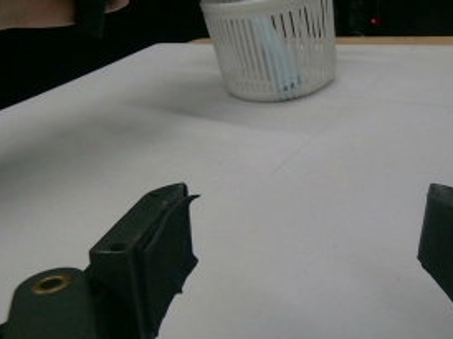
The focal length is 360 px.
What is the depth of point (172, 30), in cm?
91.5
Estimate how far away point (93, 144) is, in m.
0.36
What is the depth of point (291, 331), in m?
0.16
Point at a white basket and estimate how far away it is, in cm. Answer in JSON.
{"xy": [273, 38], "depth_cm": 31.7}
